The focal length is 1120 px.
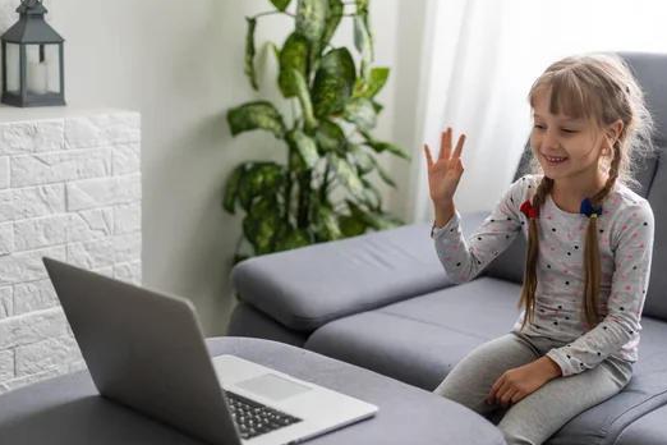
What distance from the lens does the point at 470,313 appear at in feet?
7.97

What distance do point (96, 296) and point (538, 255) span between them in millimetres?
860

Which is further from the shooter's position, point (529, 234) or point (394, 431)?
point (529, 234)

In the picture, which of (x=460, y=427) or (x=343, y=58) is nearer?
(x=460, y=427)

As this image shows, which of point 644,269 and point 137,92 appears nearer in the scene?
point 644,269

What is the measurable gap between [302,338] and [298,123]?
35.1 inches

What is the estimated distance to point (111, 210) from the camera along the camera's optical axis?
2701 mm

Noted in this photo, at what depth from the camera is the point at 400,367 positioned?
218 centimetres

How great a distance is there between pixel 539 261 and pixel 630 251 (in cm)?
19

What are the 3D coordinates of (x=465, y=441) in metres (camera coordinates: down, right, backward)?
(0.32, 0.20, -1.65)

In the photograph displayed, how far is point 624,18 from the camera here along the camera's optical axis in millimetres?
2925

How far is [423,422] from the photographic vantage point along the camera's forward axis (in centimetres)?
168

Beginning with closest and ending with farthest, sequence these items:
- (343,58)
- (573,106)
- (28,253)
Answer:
(573,106)
(28,253)
(343,58)

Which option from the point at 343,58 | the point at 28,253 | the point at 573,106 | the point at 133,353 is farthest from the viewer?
the point at 343,58

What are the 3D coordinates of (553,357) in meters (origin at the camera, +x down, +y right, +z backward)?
(0.24, 0.38, -1.94)

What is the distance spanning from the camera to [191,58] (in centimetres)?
306

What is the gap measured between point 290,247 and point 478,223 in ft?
1.79

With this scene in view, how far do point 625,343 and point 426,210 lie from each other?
5.21 ft

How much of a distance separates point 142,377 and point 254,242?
1476 millimetres

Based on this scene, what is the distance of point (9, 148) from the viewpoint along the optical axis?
8.06 ft

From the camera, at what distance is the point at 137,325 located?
5.17ft

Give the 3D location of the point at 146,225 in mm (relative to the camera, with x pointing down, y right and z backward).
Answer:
(9, -513, -3075)

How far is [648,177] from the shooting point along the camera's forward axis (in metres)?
2.51
